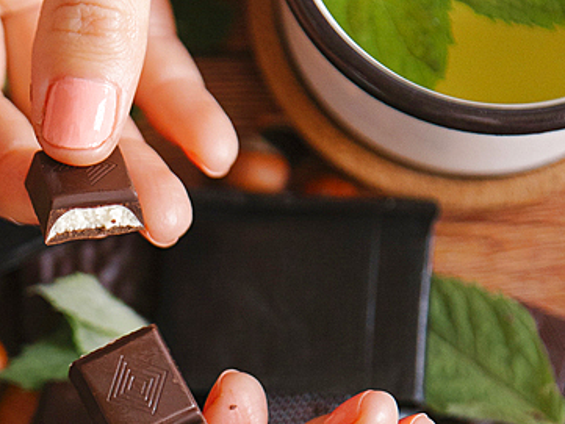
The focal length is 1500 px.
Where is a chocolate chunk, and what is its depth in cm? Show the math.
Pixel: (301, 294)
Edges: (160, 291), (426, 294)
Size in the image = sqrt((426 - 160)^2 + (294 - 291)^2) = 266 px
True size ≈ 5.6 cm
Distance from the camera = focal length * true size / size in the image = 1500 * 5.6 / 266 = 31.6 cm
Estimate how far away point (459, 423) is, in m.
0.32
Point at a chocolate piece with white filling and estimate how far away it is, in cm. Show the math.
Pixel: (83, 197)
Edges: (25, 188), (140, 205)
Size in the image = sqrt((140 - 25)^2 + (205 - 188)^2) = 116 px
True size ≈ 1.9 cm
Distance from the camera = focal length * true size / size in the image = 1500 * 1.9 / 116 = 24.6 cm
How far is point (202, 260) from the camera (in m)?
0.32
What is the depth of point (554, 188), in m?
0.32
